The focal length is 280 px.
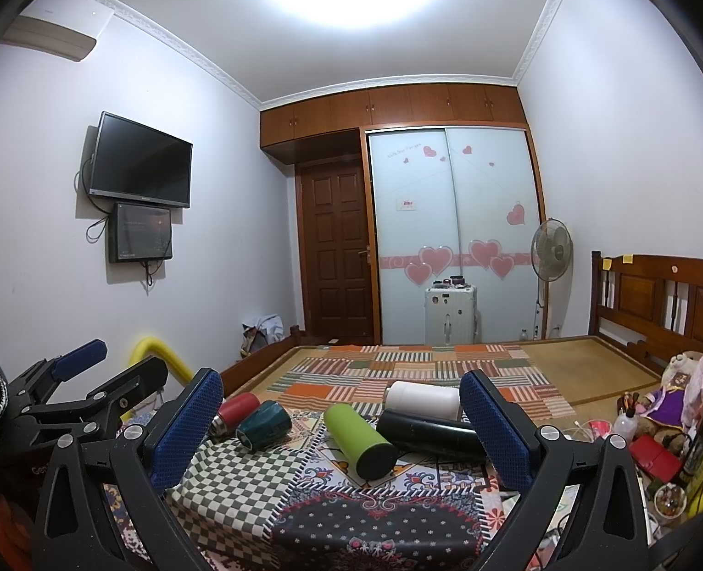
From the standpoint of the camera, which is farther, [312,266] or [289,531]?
[312,266]

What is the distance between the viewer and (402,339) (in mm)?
2386

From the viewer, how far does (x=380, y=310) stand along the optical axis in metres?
2.406

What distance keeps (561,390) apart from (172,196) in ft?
6.818

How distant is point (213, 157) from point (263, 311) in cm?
141.8

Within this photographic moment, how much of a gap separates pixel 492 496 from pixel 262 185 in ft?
9.174

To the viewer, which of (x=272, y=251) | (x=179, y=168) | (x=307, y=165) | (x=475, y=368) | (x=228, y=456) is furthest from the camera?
(x=307, y=165)

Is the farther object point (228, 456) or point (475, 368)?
point (475, 368)

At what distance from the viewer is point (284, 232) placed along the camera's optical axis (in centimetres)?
303.9

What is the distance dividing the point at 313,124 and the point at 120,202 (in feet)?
6.244

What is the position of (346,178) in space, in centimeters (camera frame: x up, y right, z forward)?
(117.5, -4.6, 295.8)

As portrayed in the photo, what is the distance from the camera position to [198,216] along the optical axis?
1.666 m

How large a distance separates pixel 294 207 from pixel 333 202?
45.9cm

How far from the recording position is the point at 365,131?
2242mm

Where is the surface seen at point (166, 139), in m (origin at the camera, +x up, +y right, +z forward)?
(0.851, -1.043, 1.206)

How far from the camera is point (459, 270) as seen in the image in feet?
7.299

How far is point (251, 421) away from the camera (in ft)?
1.373

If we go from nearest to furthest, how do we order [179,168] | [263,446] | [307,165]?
1. [263,446]
2. [179,168]
3. [307,165]

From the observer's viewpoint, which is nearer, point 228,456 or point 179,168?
point 228,456

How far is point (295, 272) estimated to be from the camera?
3.192m

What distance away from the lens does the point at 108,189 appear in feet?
2.885

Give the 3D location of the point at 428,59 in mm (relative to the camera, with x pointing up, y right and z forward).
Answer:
(1897, 670, 1757)

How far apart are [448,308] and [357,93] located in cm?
206.0
